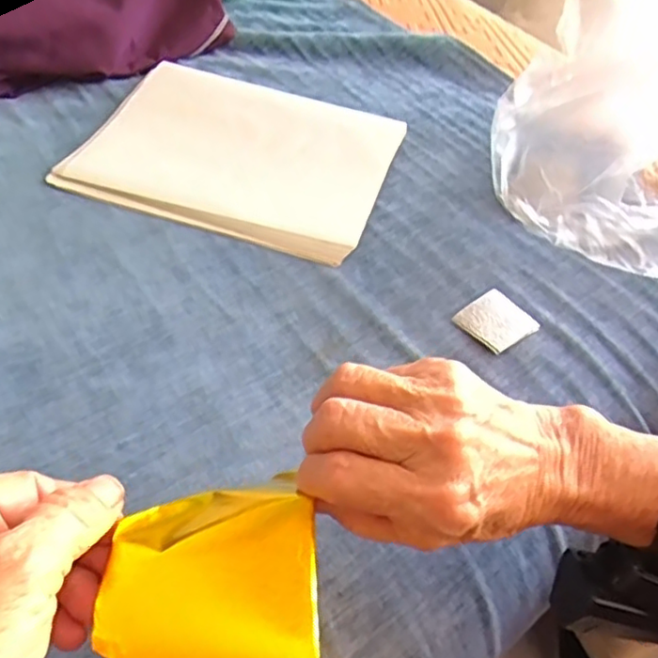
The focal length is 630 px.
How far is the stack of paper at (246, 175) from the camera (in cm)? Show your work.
Endpoints: (57, 163), (357, 247)
True size ≈ 26.9 cm
Size in pixels = √((357 − 57)² + (247 − 163)²) = 312 px
Depth = focal length × true size / size in pixels = 630 × 26.9 / 312 = 54.3 cm
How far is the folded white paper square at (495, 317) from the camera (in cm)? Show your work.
Endpoints: (451, 319), (539, 327)
True size ≈ 6.0 cm
Size in pixels = √((539 − 451)² + (327 − 319)²) = 88 px
Depth = focal length × true size / size in pixels = 630 × 6.0 / 88 = 43.0 cm
